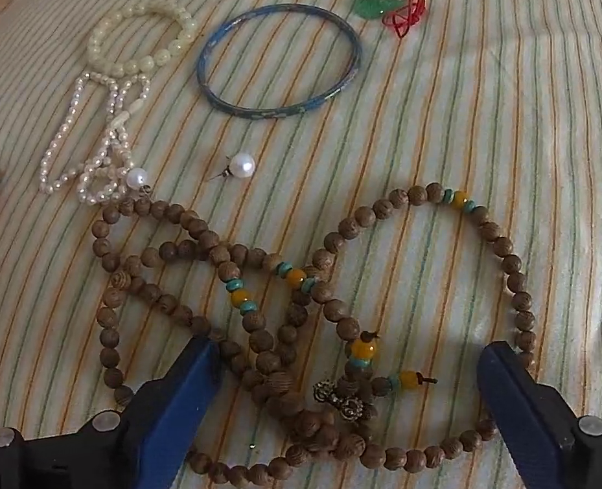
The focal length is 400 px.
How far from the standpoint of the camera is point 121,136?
149 millimetres

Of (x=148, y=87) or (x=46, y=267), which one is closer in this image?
(x=46, y=267)

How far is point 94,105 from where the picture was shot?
158mm

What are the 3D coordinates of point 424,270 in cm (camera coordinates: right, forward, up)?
(3.9, 12.1, -0.8)

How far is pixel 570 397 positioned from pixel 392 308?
68 millimetres

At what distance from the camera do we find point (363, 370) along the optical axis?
0.110m

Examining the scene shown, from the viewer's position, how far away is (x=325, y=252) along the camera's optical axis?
0.407 feet

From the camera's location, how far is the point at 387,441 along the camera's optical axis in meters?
0.104

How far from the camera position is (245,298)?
121 millimetres

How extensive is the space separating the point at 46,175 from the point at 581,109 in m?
0.239

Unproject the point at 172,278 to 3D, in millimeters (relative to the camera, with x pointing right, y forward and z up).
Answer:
(-43, 128, -11)

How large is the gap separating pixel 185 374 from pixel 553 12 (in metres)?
0.244

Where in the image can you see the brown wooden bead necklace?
[317,302]

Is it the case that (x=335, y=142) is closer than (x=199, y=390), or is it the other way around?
(x=199, y=390)

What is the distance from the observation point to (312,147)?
0.140 meters

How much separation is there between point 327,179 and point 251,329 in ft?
0.185

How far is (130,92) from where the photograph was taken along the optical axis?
158mm

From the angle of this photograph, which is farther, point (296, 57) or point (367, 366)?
point (296, 57)
